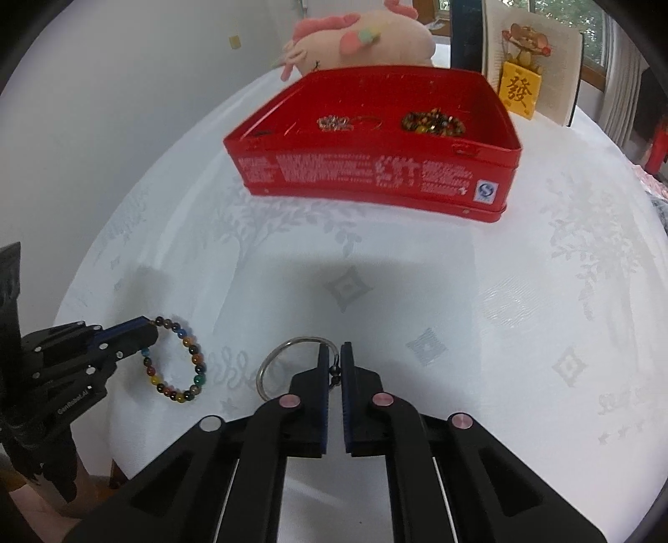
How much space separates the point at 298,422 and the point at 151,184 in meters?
0.496

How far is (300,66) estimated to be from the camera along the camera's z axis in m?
0.346

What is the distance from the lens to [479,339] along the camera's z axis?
0.132 meters

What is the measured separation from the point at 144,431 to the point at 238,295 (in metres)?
0.146

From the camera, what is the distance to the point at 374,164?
168 millimetres

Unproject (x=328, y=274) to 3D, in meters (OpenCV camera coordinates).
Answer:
(-0.004, -0.007, 0.177)

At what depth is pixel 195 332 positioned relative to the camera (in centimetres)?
17.7

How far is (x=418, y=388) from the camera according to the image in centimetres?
12.8

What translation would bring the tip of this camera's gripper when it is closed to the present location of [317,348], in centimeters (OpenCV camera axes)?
(-1.1, 0.2, 2.3)

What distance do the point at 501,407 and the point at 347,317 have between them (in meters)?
0.111

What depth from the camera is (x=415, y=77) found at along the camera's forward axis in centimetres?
24.9

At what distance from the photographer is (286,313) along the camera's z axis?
168 mm

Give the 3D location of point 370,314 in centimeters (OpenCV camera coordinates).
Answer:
(2.3, 1.8, 15.6)

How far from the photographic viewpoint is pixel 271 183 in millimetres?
221

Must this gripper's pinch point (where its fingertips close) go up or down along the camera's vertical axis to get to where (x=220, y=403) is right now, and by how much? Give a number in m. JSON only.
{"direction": "down", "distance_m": 0.042}

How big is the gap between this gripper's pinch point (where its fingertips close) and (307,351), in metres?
0.029

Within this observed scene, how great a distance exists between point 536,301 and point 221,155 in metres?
0.413

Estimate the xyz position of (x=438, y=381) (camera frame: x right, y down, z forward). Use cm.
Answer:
(5.8, 5.4, 12.7)

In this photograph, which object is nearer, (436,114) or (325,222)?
(325,222)

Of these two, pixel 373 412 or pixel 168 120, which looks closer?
pixel 373 412

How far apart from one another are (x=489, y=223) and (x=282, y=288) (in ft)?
0.546

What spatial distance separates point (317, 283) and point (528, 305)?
14.6 centimetres

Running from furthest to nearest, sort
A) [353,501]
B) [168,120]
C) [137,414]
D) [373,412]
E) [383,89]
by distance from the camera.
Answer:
1. [168,120]
2. [383,89]
3. [137,414]
4. [353,501]
5. [373,412]

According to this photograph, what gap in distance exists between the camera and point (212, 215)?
0.245 metres

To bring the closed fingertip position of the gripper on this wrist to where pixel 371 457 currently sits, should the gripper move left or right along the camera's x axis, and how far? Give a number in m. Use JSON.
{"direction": "right", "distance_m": 0.019}

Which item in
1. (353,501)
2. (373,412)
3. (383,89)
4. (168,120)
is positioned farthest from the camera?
(168,120)

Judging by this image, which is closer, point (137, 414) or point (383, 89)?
point (137, 414)
